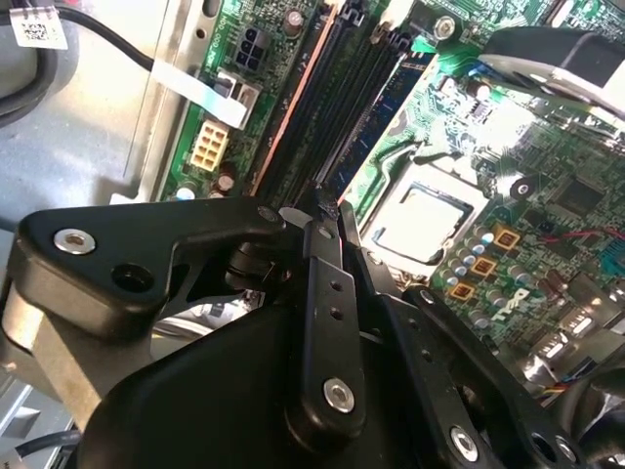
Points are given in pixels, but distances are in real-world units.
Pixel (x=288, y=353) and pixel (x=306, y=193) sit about 8.4 centimetres from each other.
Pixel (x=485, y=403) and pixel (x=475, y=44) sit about 13.3 centimetres from each other.
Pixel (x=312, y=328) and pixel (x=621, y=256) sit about 20.6 centimetres from each other.
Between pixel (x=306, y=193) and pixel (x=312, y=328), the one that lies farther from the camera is pixel (x=306, y=193).
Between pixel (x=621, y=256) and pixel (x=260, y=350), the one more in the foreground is pixel (x=260, y=350).
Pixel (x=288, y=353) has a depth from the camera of 7.7 centimetres.
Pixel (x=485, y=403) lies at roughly 9.0 centimetres from the camera.
